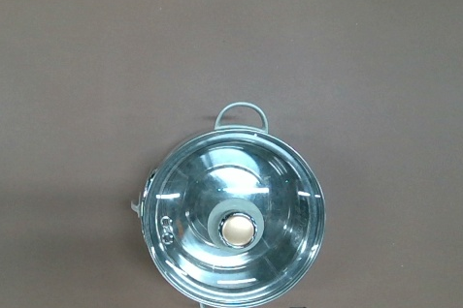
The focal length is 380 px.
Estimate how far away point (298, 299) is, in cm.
63.9
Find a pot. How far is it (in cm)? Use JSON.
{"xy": [232, 229], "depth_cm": 44.8}
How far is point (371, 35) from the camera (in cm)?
60.0
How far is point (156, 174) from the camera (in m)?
0.514
